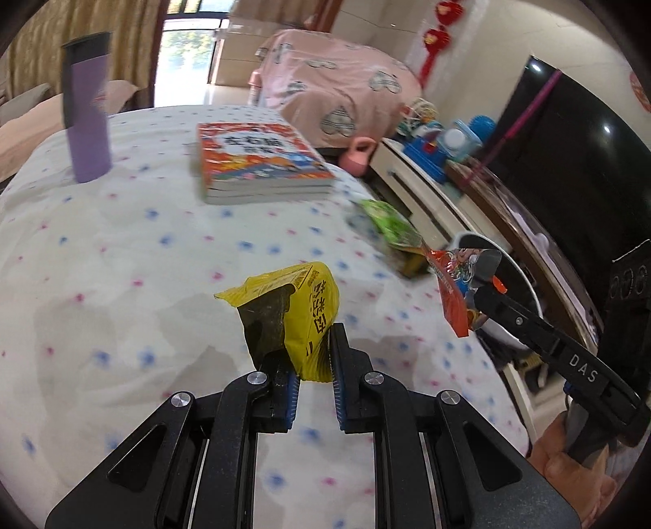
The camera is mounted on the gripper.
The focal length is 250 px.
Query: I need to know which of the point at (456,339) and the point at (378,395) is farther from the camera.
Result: The point at (456,339)
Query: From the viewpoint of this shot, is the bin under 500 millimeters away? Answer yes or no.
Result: Yes
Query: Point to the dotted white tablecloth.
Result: (121,244)
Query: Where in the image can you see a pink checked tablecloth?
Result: No pink checked tablecloth visible
